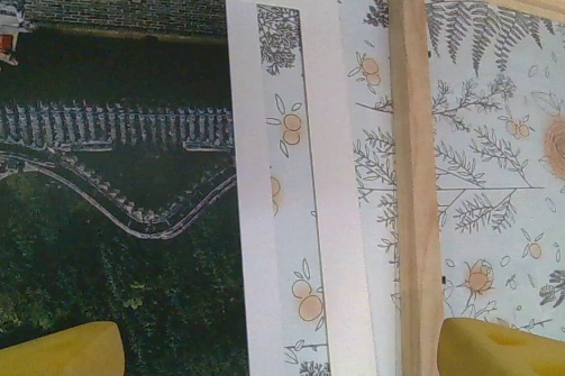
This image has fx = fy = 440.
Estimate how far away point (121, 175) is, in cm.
18.8
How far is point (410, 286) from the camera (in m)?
0.218
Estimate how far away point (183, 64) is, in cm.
20.8
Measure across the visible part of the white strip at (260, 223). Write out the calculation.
Real size ≈ 1.6 cm
Edges: (241, 225), (273, 223)
Size in pixels = √((273 - 241)² + (225 - 223)²) = 32 px
